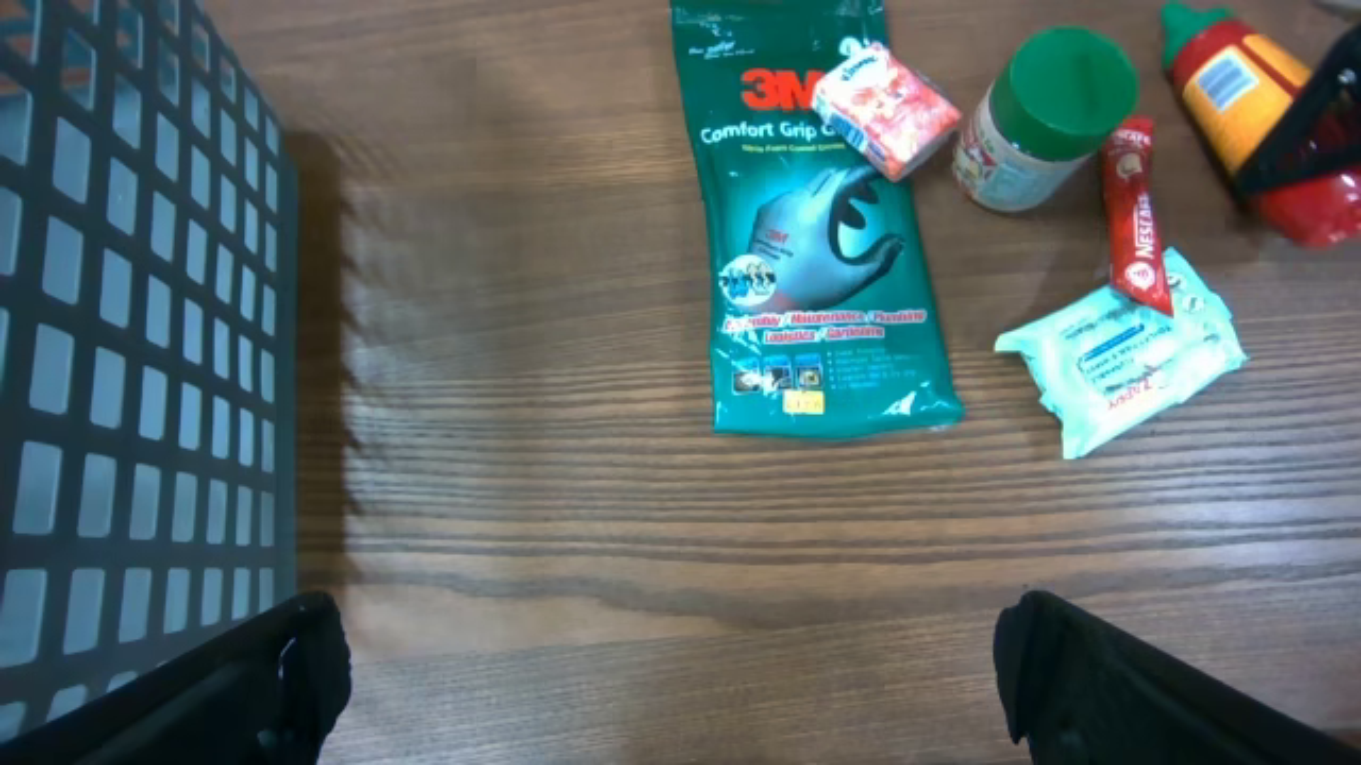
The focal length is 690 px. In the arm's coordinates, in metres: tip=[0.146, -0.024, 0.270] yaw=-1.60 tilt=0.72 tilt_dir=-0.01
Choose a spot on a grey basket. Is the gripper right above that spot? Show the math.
Grey basket: pixel (149, 179)
Going straight down, the gripper lands at: (687, 586)
Error right in the image ≈ -0.209 m
Error up in the image ≈ 0.151 m
Image right, in the arm's axes = (cos(yaw), sin(yaw)) = (cos(-1.60), sin(-1.60)) = (-0.029, -1.000)
Image up, in the arm's axes = (-sin(yaw), cos(yaw)) = (1.000, -0.029)
Move = error right × image right + error up × image up = -0.209 × (-0.029, -1.000) + 0.151 × (1.000, -0.029) = (0.157, 0.205) m
New position = tip + move = (0.146, -0.024) + (0.157, 0.205) = (0.303, 0.181) m
Length of the move = √(0.157² + 0.205²) = 0.258 m
Lined up (within 0.02 m)? 0.258 ≥ 0.02, so no
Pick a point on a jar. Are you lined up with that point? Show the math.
Jar: pixel (1060, 96)
Going straight down, the gripper lands at: (687, 586)
Error right in the image ≈ 0.186 m
Error up in the image ≈ 0.242 m
Image right, in the arm's axes = (cos(yaw), sin(yaw)) = (cos(-1.60), sin(-1.60)) = (-0.029, -1.000)
Image up, in the arm's axes = (-sin(yaw), cos(yaw)) = (1.000, -0.029)
Move = error right × image right + error up × image up = 0.186 × (-0.029, -1.000) + 0.242 × (1.000, -0.029) = (0.237, -0.193) m
New position = tip + move = (0.146, -0.024) + (0.237, -0.193) = (0.383, -0.217) m
Length of the move = √(0.237² + (-0.193)²) = 0.306 m
Lined up (within 0.02 m)? 0.306 ≥ 0.02, so no
